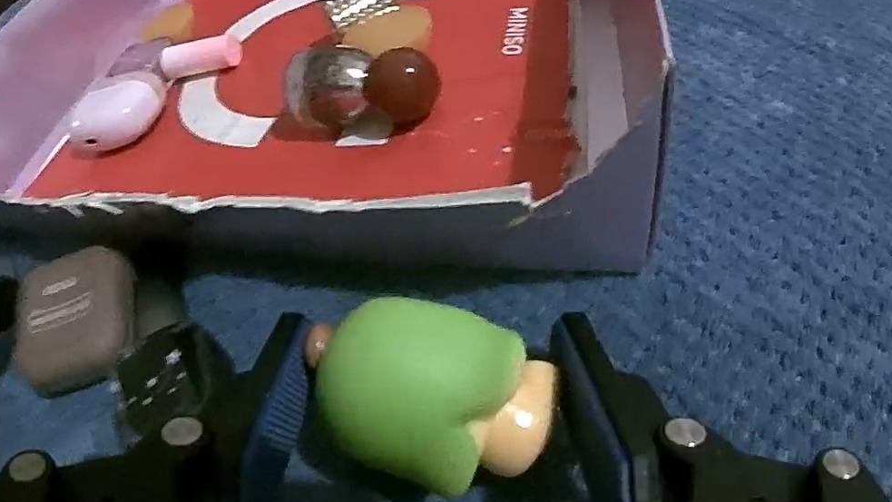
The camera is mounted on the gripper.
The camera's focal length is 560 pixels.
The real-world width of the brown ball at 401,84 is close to 3 cm.
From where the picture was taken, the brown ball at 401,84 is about 19 cm away.
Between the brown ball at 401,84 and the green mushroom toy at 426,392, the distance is 12 cm.
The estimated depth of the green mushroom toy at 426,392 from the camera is 9 cm.
